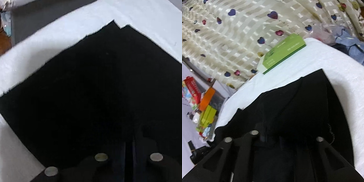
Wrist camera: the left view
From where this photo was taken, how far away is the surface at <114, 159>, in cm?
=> 7.9
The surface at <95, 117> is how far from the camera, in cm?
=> 12.6
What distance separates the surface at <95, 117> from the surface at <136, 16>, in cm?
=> 18.7
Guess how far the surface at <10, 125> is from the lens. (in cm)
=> 10.6
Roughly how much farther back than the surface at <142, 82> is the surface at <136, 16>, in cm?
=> 7.4
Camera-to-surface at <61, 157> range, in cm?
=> 10.5
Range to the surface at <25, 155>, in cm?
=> 10.1
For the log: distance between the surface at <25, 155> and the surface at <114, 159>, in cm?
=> 6.4
